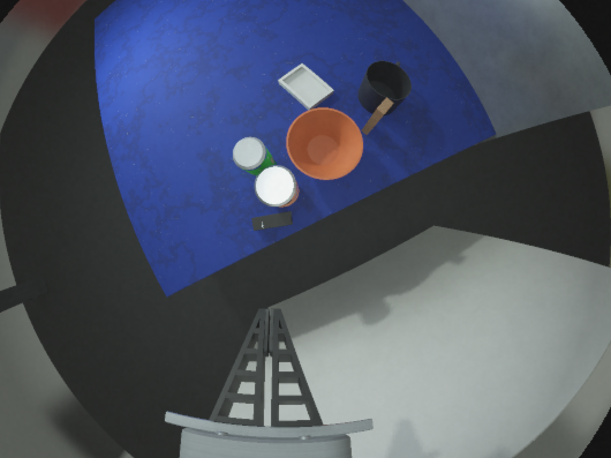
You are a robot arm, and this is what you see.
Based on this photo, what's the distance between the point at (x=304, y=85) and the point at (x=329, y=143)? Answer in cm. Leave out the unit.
14.8
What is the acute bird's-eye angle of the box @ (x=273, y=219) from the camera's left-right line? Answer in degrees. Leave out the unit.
9
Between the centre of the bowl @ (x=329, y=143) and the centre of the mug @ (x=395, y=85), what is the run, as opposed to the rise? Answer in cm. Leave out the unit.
18.8
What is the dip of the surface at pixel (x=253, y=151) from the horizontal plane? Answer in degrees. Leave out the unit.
0
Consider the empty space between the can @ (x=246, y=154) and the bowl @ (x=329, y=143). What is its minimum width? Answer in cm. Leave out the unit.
3.0
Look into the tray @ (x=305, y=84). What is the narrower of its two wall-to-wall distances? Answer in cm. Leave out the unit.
5.9
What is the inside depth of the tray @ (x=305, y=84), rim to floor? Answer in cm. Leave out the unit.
1.0
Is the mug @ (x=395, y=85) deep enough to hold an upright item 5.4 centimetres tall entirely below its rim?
yes
